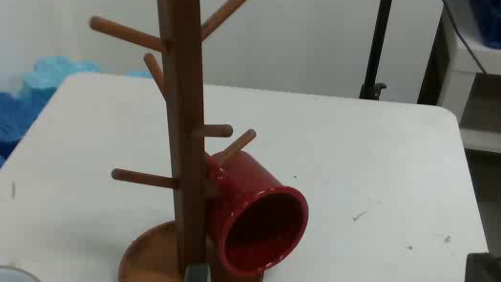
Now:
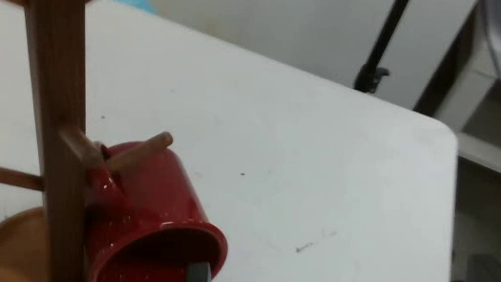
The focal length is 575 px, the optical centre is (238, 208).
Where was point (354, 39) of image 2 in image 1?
[348, 70]
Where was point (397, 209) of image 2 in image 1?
[424, 176]
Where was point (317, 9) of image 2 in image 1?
[310, 53]
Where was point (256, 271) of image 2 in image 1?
[327, 240]
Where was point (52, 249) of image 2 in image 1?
[186, 235]
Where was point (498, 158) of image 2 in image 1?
[500, 141]
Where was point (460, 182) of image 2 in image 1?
[473, 174]
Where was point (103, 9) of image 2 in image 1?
[152, 85]
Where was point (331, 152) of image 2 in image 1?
[359, 147]
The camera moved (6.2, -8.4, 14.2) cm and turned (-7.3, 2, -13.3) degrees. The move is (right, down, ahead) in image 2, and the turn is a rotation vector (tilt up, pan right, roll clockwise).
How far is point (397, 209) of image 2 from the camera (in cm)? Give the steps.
In image 1: (424, 176)
Lens distortion: small
Without the rotation = (424, 176) rotated by (7.3, -2, 13.3) degrees = (415, 145)
Parallax in y = 145 − 209 = -64 px
Pixels from centre = 145 − 208 = -63 px
Depth = (focal length × move down − pixels from centre × move ahead) / parallax = (575 × (-8.4) − (-63) × 14.2) / (-64) = (-4830 − (-894.6)) / (-64) = -3935.4 / (-64) = 61.5 cm
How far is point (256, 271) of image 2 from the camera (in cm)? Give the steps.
In image 1: (327, 240)
Lens distortion: small
Without the rotation = (327, 240) rotated by (7.3, -2, 13.3) degrees = (305, 185)
Parallax in y = 185 − 271 = -86 px
Pixels from centre = 185 − 208 = -23 px
Depth = (focal length × move down − pixels from centre × move ahead) / parallax = (575 × (-8.4) − (-23) × 14.2) / (-86) = (-4830 − (-326.6)) / (-86) = -4503.4 / (-86) = 52.4 cm
